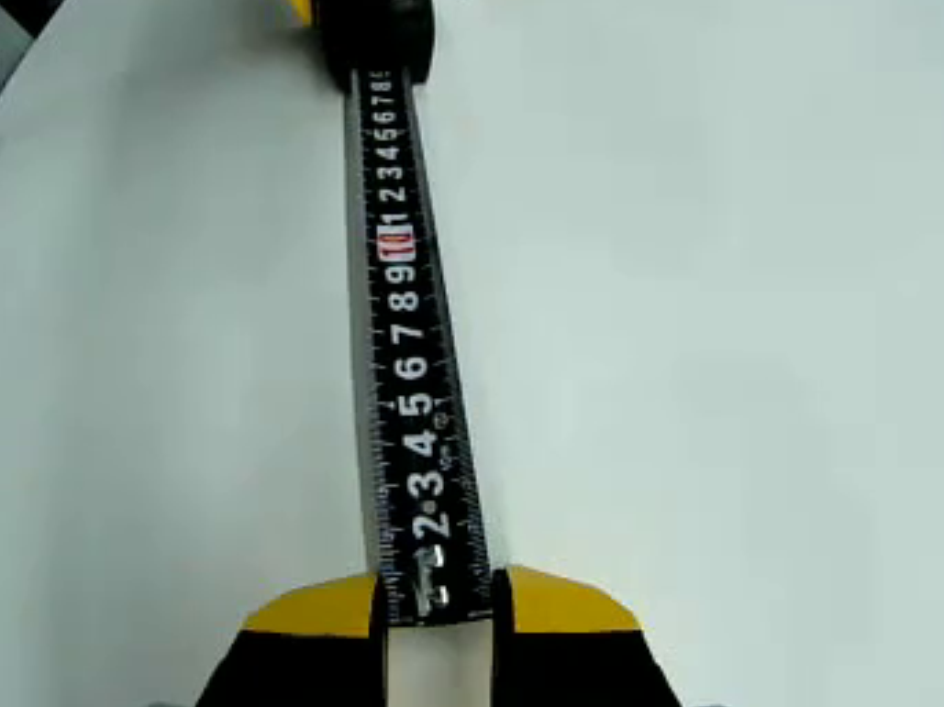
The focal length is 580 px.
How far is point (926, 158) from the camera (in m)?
0.21
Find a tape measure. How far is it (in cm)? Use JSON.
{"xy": [430, 557], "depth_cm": 11.6}
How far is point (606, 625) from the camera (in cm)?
7.9
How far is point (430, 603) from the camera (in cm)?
10.9
